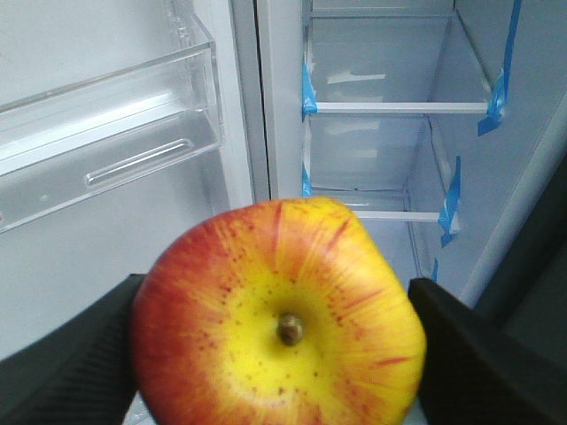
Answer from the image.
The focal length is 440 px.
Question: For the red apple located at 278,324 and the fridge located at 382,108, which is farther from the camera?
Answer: the fridge

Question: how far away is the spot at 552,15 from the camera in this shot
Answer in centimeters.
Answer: 52.4 cm

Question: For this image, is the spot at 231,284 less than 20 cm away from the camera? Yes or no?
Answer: yes

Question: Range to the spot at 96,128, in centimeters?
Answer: 34.4 cm

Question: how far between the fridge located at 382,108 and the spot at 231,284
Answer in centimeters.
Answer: 60.1 cm

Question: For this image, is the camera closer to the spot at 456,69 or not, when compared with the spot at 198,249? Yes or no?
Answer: no

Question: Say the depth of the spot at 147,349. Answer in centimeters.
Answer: 9.1 cm

